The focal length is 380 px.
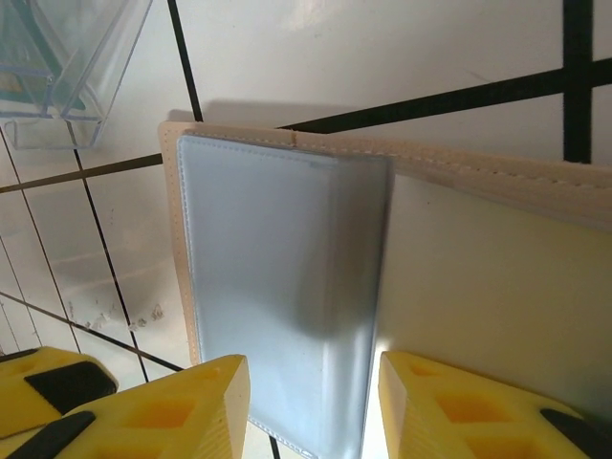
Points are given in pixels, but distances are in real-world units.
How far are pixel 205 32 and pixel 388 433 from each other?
0.383ft

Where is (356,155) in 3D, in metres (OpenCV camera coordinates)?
(0.011, -0.018, 0.085)

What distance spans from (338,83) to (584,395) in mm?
81

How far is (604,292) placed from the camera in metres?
0.065

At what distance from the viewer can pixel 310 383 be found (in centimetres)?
10.9

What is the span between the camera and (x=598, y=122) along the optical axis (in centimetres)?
6.2

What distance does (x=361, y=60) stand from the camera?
0.083m

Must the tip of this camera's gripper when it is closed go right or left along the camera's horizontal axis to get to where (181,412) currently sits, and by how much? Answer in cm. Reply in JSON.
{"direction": "left", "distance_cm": 2.5}

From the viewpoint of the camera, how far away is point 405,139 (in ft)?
0.270

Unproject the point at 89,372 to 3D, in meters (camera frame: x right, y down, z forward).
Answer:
(-0.074, 0.047, 0.127)

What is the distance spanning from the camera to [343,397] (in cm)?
10.6

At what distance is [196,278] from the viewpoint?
130 millimetres

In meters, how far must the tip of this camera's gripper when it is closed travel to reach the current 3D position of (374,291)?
0.025

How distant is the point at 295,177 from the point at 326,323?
38 mm

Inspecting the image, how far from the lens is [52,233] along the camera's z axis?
23.9 cm

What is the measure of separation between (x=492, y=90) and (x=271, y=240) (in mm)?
61

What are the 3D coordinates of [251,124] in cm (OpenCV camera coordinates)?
(-1.6, -3.1, 10.8)

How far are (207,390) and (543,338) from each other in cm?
6.5

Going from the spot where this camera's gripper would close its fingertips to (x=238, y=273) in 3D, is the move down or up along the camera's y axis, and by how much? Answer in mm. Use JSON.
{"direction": "up", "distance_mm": 22}

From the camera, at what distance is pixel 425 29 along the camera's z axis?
73 mm

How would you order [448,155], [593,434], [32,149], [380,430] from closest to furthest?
1. [593,434]
2. [448,155]
3. [380,430]
4. [32,149]

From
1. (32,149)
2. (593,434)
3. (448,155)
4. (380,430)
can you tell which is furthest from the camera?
(32,149)

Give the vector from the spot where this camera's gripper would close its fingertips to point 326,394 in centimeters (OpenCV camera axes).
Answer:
(0.4, 1.1, 1.3)

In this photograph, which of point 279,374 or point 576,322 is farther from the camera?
point 279,374

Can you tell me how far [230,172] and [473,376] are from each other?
75 millimetres

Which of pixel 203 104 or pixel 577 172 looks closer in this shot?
pixel 577 172

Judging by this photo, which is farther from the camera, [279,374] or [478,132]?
[279,374]
